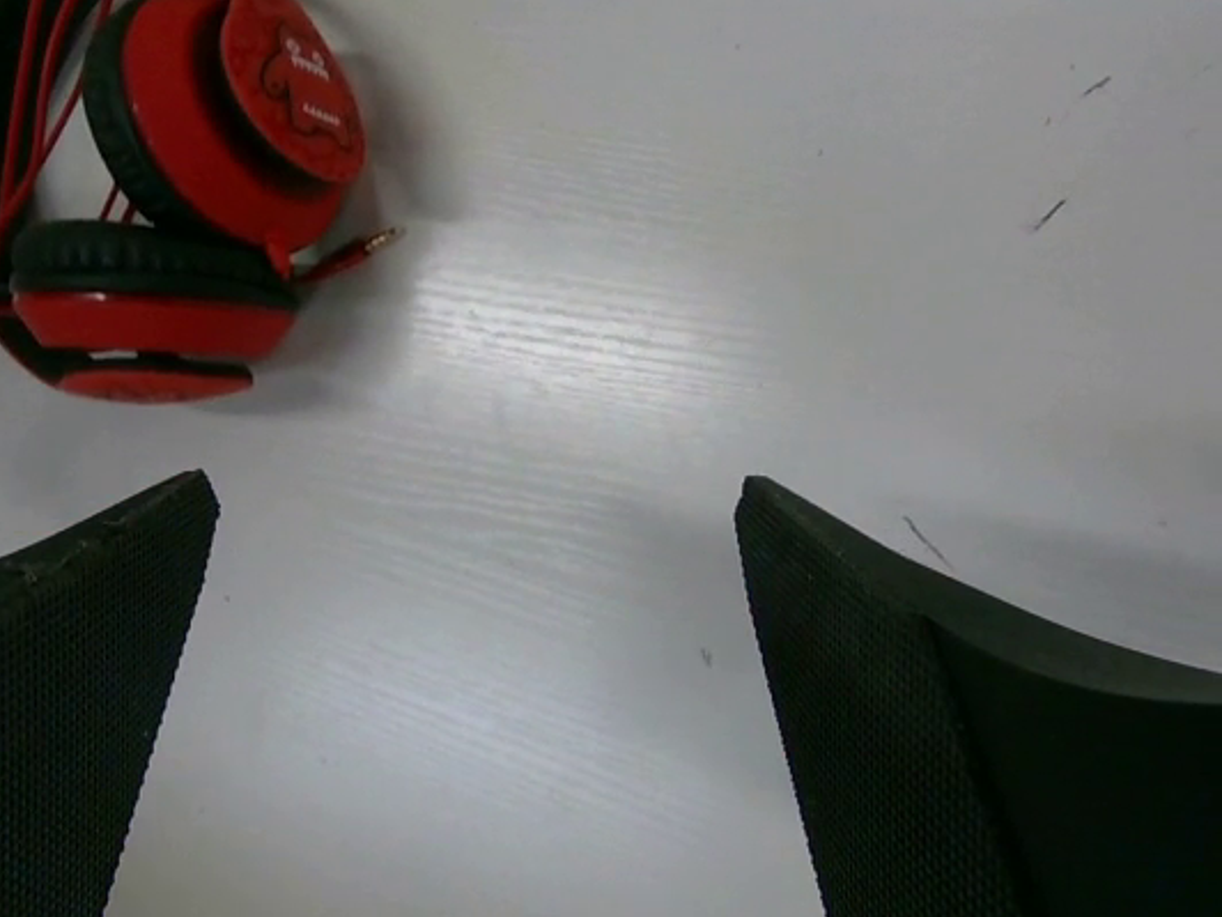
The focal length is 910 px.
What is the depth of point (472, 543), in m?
0.303
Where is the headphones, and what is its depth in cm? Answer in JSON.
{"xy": [219, 102], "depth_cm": 25.8}
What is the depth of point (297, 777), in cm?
32.2
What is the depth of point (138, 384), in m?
0.274
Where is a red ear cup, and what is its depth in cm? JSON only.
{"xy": [178, 143], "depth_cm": 25.2}
